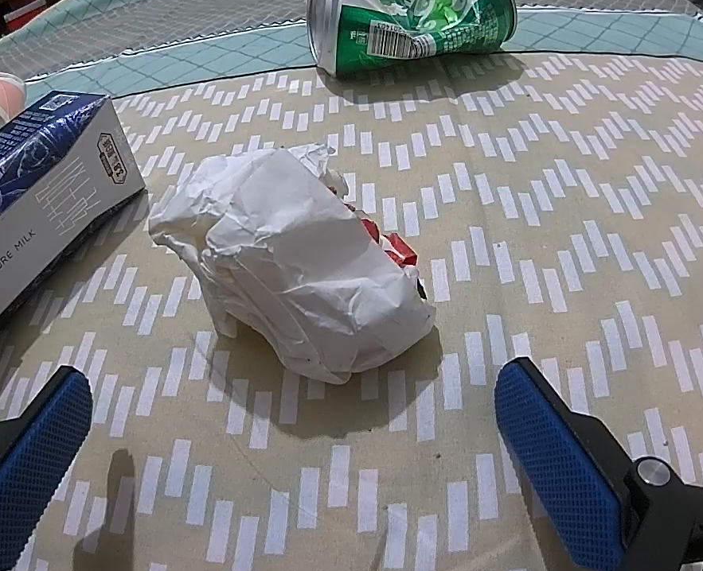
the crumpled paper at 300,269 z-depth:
4 in
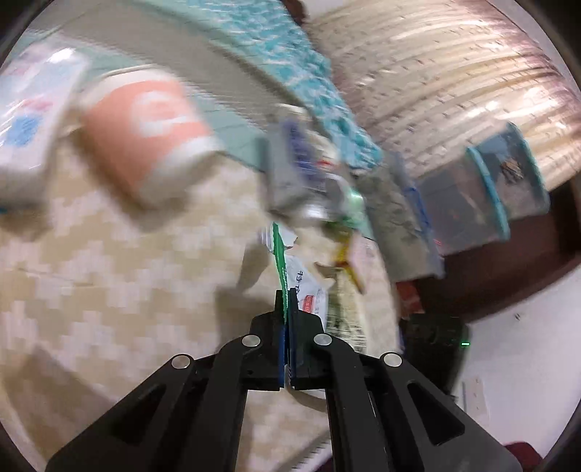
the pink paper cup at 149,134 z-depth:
3 in
